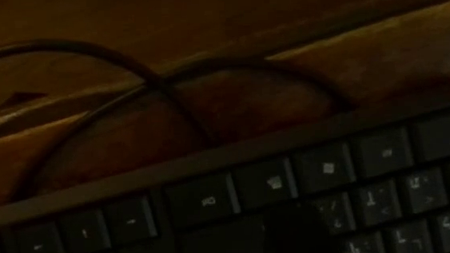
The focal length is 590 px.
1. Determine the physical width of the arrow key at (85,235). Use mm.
about 17 millimeters
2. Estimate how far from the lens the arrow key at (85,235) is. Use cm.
about 23.8 centimeters
